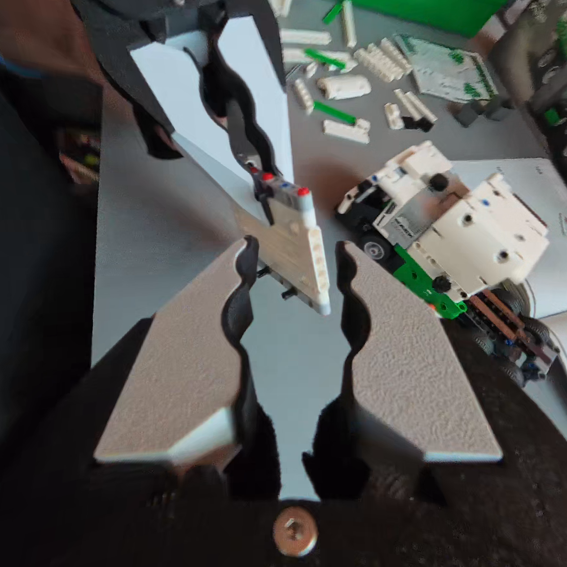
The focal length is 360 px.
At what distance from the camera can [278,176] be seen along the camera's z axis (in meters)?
0.188

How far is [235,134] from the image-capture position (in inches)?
8.89

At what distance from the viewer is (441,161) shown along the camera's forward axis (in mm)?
275

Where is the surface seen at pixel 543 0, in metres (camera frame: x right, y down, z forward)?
(0.331, -0.359, 0.438)

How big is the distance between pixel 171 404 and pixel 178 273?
0.662ft

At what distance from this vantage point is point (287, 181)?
0.192 metres

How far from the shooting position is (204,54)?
20.2 centimetres

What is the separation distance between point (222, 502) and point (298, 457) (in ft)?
0.645

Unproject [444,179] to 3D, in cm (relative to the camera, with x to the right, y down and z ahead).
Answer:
(11.7, -7.6, 25.5)

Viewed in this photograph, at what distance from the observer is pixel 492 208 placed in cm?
23.3

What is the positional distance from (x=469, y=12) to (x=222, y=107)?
0.488 meters

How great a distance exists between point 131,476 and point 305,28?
1.633 ft

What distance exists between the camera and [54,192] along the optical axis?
0.919 feet

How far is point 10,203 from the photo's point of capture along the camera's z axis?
9.44 inches

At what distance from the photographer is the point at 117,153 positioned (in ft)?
0.959

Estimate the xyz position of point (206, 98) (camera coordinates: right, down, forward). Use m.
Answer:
(-0.045, -0.111, 0.219)

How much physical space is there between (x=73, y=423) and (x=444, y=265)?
24.2 centimetres

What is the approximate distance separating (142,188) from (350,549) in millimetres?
287
